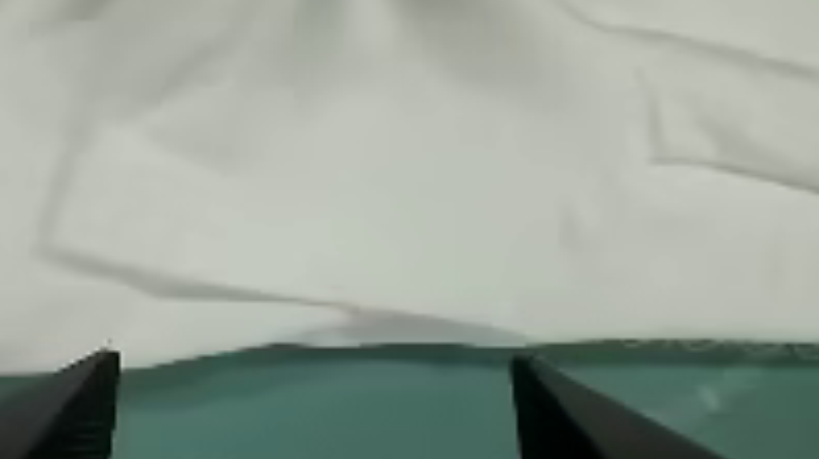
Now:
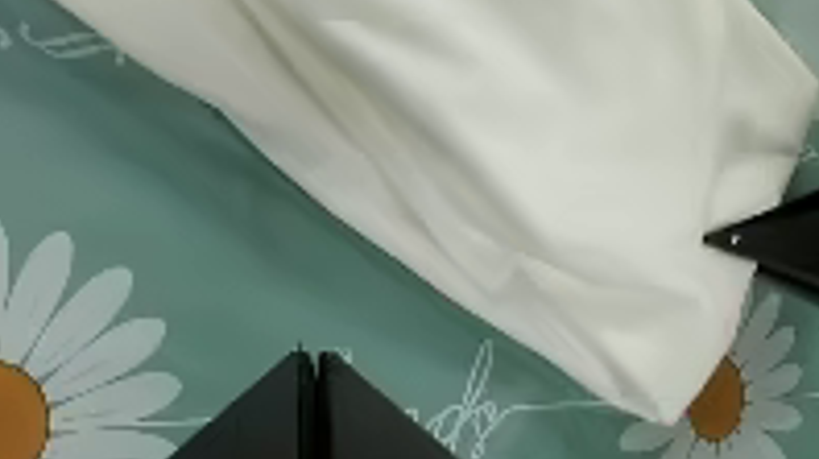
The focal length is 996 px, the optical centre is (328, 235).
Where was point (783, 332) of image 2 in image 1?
out of view
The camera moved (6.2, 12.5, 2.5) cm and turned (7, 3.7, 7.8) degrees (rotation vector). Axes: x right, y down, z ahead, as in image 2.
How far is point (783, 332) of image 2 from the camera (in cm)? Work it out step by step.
In image 1: out of view, so can't triangulate
Estimated depth ≈ 46.3 cm
